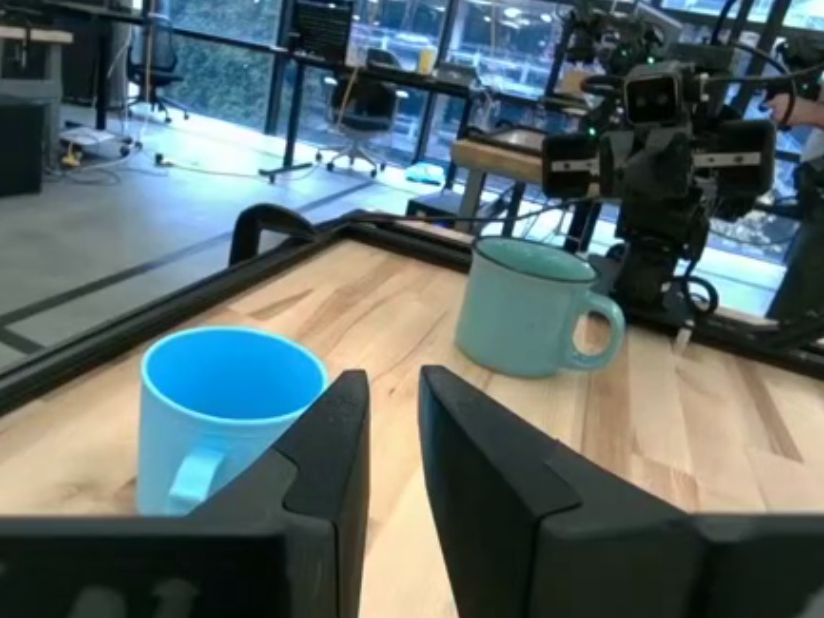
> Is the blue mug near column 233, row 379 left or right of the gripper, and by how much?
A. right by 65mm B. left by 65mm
B
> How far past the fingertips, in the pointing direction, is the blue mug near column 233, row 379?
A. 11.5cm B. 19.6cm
B
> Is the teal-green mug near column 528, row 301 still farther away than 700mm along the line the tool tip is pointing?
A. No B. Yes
A
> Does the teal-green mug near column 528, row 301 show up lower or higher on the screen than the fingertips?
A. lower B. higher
B
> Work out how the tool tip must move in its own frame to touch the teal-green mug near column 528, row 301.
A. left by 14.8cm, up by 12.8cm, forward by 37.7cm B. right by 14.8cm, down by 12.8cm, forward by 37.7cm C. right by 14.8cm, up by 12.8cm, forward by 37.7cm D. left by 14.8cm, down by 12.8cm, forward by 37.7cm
B
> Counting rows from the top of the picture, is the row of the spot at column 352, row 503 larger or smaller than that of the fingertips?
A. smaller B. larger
B
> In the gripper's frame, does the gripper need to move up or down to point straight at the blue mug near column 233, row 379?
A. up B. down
B
